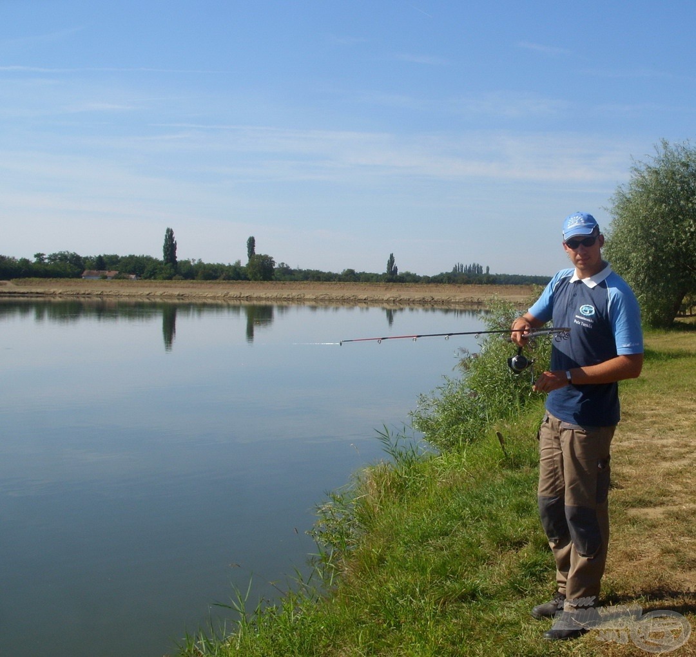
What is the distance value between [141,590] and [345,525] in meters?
2.30

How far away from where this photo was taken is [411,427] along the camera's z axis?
12375 mm

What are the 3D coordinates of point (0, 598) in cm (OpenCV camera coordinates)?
(-322, 251, 660)

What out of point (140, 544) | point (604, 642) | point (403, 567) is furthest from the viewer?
point (140, 544)

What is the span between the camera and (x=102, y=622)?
20.5 ft

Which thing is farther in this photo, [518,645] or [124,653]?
[124,653]

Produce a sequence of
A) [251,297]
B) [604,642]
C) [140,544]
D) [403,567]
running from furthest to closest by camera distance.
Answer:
[251,297] > [140,544] > [403,567] > [604,642]

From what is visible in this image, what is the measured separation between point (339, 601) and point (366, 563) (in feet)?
2.47

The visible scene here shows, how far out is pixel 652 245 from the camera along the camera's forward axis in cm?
2100

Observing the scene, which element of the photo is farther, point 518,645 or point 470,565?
point 470,565

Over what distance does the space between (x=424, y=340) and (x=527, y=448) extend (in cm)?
2422

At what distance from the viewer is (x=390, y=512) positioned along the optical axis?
738 cm

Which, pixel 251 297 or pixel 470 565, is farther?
pixel 251 297

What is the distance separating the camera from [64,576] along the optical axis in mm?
7086

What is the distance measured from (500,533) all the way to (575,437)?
1762 millimetres

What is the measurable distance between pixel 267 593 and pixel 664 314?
22344 mm

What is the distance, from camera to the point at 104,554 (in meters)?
7.59

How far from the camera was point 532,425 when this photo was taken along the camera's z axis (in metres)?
9.07

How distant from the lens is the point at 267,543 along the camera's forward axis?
7.86 m

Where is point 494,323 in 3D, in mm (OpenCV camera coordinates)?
(2669, -88, 12938)

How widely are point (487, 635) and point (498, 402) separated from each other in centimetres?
773

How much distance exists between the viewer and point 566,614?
376 centimetres

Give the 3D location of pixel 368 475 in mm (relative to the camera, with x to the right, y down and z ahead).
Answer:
(266, 1863, 9031)
